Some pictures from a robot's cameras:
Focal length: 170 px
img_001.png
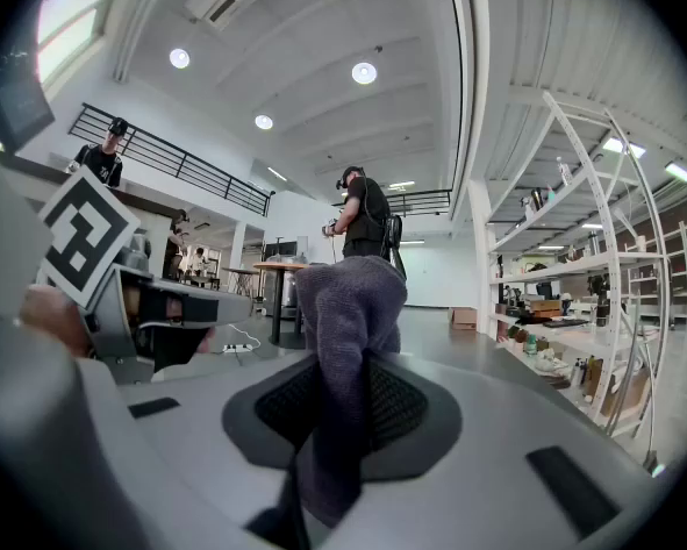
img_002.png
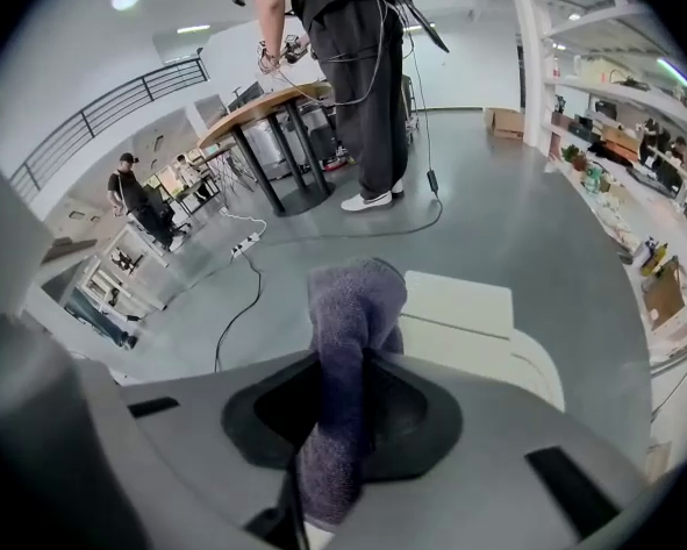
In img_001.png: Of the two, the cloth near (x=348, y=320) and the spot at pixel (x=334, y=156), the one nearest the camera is the cloth near (x=348, y=320).
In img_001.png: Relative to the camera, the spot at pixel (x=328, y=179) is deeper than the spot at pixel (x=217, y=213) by 3.05 m.
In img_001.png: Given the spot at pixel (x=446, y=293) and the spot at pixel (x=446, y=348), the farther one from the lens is the spot at pixel (x=446, y=293).
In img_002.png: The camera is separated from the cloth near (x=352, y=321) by 0.09 m.
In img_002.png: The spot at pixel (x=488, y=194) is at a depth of 0.76 m.
